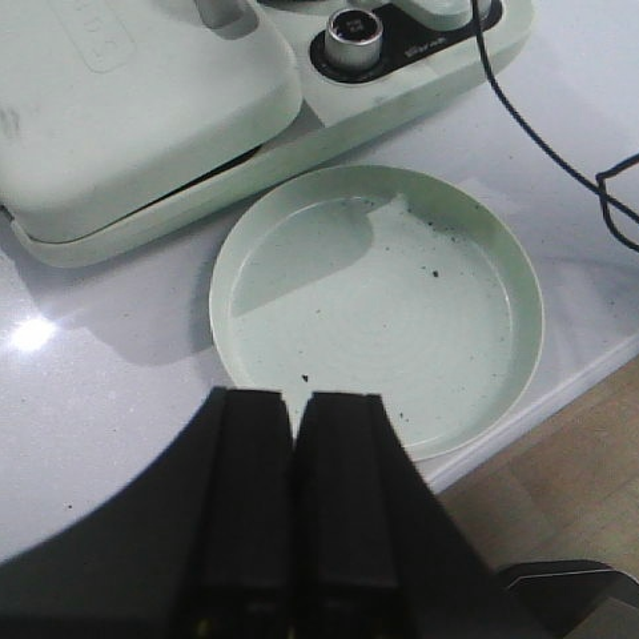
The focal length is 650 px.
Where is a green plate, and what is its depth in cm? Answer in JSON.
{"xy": [364, 278], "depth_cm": 38.6}
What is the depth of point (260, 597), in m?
0.070
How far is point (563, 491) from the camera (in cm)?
107.9
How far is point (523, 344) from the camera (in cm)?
36.2
